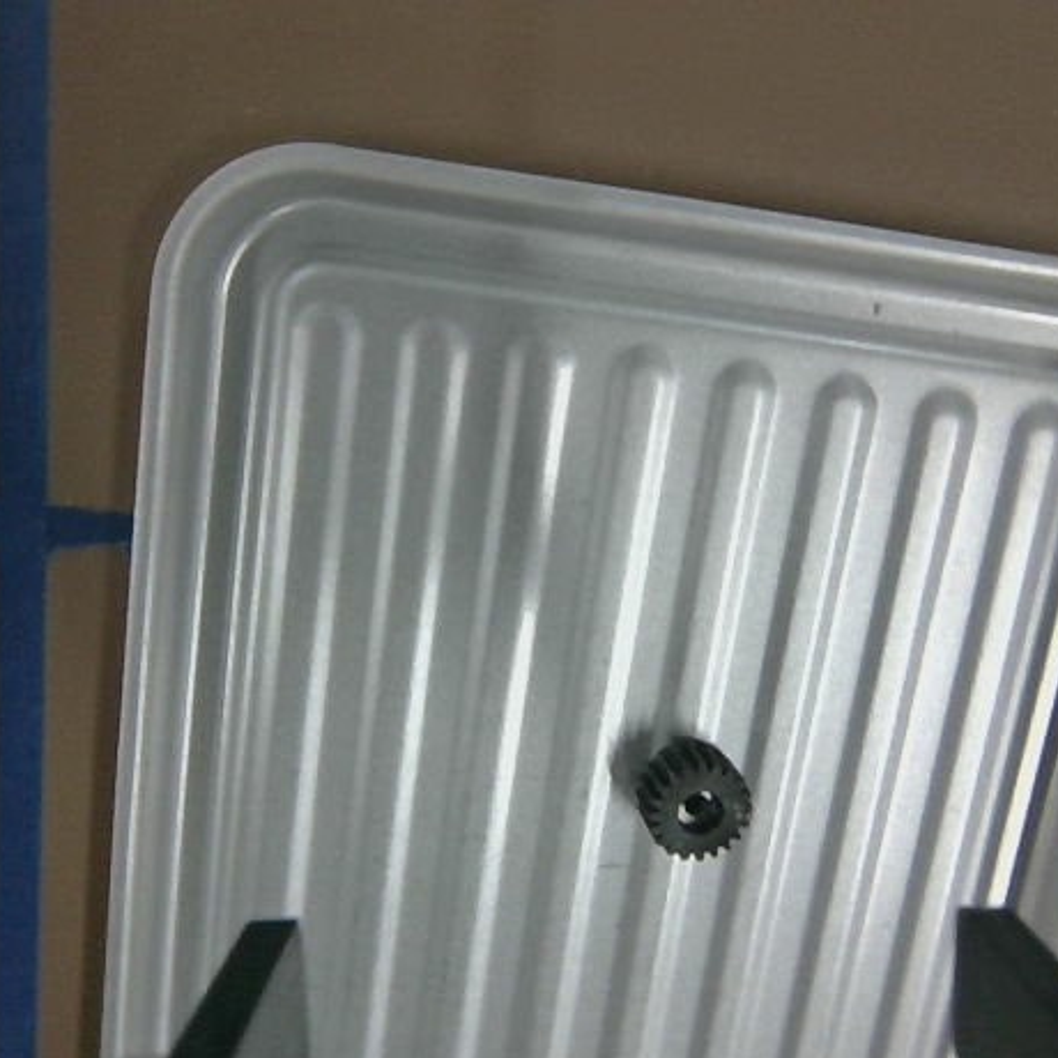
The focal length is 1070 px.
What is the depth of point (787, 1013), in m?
0.234
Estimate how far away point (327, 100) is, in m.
0.193
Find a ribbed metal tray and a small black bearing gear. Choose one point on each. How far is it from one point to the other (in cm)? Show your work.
Ribbed metal tray: at (541, 477), depth ≈ 20.7 cm
Small black bearing gear: at (693, 799), depth ≈ 21.5 cm
Difference in the image plane ≈ 7.1 cm
Depth difference = 21.5 − 20.7 = 0.8 cm
Distance = √(difference in the image plane² + depth difference²) = √(7.1² + 0.8²) = 7.1 cm
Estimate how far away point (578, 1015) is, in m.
0.231
